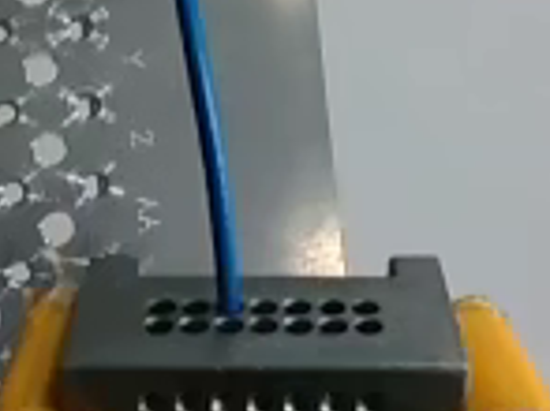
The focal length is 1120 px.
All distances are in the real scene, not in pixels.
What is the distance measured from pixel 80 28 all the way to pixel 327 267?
0.087 meters

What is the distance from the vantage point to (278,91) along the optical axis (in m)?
0.288

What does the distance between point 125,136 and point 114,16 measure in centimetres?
3.0

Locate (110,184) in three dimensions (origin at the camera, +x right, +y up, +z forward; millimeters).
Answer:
(-41, 5, 278)

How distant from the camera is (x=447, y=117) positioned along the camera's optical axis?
1.043 ft

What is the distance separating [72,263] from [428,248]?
0.333ft

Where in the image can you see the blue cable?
(196,65)

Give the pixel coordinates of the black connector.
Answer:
(263,353)

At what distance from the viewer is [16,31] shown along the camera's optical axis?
0.274 meters

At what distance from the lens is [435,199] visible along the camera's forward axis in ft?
1.047

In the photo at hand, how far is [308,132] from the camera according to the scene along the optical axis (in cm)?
29.0

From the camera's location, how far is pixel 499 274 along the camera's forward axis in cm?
32.5

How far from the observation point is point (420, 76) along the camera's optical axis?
31.5 centimetres

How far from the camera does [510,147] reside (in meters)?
0.323

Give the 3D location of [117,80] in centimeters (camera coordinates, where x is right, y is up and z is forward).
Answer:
(-3.9, 3.1, 27.9)
